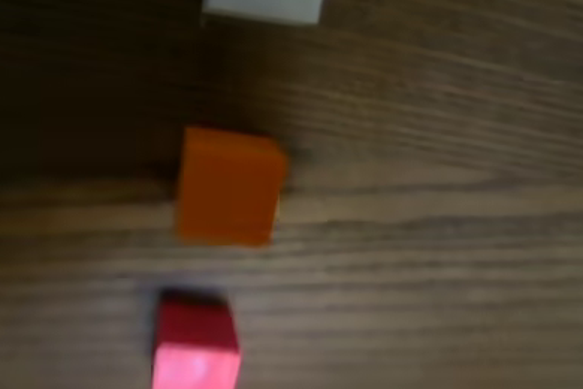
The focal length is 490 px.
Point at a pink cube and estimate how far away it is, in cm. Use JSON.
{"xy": [195, 374], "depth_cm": 14.5}
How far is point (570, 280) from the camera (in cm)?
17.8
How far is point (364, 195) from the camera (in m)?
0.16
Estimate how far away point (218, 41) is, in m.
0.13
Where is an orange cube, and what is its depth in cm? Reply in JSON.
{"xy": [230, 184], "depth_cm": 12.3}
